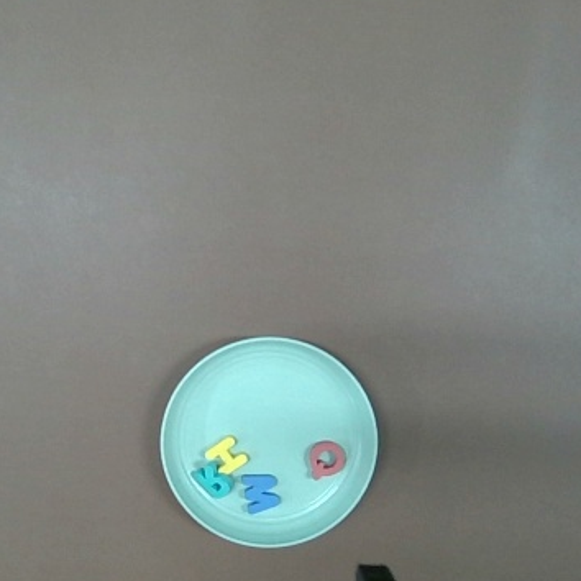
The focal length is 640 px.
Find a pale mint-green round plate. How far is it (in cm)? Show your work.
Pixel: (274, 394)
Endpoints: (194, 517), (344, 366)
Size in the image = √((344 − 194)² + (517 − 366)²) = 213 px
Actual size ≈ 19.9 cm
Depth = focal length × actual size / size in the image = 640 × 19.9 / 213 = 59.8 cm
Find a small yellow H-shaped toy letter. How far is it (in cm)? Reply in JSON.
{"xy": [220, 452], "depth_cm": 60.4}
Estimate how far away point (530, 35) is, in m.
0.555
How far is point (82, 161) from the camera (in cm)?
57.8
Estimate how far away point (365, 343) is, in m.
0.596
